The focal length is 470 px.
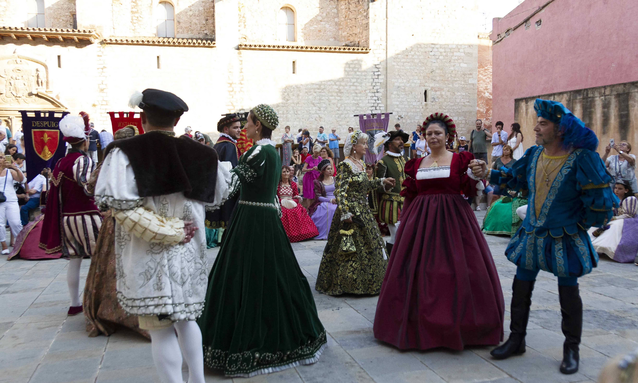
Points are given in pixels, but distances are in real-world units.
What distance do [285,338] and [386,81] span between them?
21162 millimetres

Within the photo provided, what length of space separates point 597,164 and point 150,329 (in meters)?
2.77

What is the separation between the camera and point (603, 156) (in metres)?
10.7

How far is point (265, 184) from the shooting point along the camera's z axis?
3.22 metres

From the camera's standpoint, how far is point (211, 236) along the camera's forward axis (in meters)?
7.55

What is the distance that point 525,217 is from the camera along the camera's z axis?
3336 millimetres

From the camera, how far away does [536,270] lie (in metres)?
3.22

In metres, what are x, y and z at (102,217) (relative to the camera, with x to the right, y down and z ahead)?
(-2.07, 0.24, 4.50)

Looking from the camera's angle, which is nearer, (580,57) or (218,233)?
(218,233)

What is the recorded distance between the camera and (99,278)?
3883 millimetres

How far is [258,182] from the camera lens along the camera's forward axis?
10.5 ft

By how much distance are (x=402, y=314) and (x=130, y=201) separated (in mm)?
2151

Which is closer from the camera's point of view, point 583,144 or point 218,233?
point 583,144

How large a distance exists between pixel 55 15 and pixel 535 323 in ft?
77.2

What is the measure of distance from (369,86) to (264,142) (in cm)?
2026

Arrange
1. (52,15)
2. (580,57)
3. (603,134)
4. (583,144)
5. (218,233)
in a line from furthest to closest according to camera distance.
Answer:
(52,15), (580,57), (603,134), (218,233), (583,144)

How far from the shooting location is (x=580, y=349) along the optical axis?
3430mm

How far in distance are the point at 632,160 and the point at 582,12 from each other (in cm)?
916

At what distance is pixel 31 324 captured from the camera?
421cm

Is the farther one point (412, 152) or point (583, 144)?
point (412, 152)

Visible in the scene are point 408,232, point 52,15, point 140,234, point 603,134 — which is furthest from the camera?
point 52,15

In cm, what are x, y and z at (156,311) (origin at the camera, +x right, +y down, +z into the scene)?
(-77, 57, 223)

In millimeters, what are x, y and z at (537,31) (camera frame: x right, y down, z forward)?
(8237, -6032, 17703)
